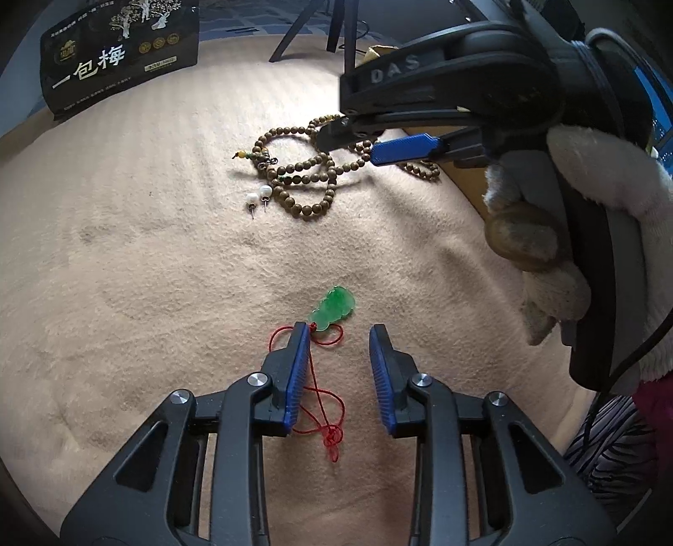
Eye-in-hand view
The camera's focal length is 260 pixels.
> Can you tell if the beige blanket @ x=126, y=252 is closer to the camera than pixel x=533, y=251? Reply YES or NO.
NO
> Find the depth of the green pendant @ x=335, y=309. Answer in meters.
0.147 meters
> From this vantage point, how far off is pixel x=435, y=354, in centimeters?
15.2 centimeters
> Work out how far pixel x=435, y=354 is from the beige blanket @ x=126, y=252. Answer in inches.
8.3 inches
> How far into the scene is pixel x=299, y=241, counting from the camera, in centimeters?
16.1 centimeters
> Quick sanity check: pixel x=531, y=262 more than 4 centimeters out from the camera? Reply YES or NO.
YES
